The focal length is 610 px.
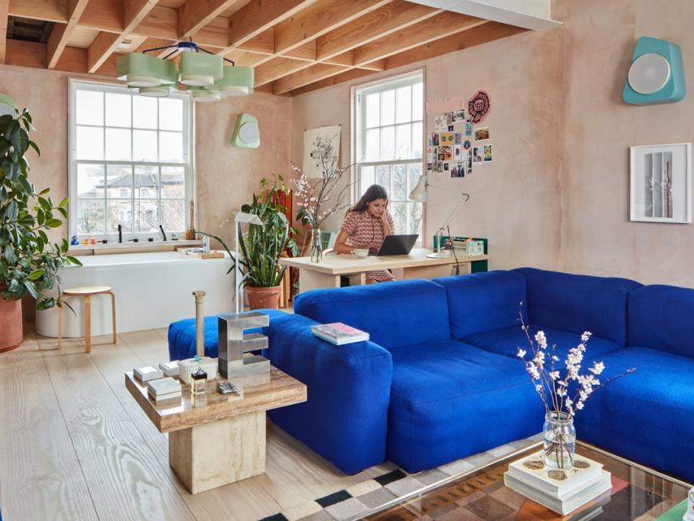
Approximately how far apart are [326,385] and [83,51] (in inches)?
203

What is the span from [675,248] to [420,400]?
2.11 meters

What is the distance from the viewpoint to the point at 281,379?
2815 millimetres

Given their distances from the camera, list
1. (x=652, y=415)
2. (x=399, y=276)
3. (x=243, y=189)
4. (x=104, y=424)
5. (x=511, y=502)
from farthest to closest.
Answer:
(x=243, y=189)
(x=399, y=276)
(x=104, y=424)
(x=652, y=415)
(x=511, y=502)

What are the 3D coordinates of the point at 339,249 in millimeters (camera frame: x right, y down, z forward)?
(-62, -92, 5070)

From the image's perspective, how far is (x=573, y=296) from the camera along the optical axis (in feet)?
12.8

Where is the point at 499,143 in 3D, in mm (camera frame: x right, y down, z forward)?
(1223, -934, 4886)

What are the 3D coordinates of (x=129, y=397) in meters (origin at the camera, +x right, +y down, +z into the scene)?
(-1.43, 0.90, 3.95)

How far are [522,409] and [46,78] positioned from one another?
5678 mm

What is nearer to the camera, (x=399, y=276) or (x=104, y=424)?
(x=104, y=424)

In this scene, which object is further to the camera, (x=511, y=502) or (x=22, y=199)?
(x=22, y=199)

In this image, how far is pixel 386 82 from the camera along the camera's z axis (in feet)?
20.2

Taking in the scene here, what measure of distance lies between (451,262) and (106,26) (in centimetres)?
324

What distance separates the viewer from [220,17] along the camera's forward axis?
5.07 meters

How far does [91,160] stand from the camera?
21.4 ft

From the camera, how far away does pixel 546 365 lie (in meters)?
3.29

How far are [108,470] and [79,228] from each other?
169 inches

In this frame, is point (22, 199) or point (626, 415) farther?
point (22, 199)

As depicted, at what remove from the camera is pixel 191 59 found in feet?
13.3

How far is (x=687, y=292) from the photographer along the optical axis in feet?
11.5

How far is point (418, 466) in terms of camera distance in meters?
2.83

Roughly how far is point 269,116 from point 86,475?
18.4ft

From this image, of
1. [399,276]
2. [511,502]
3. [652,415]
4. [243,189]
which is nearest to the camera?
[511,502]
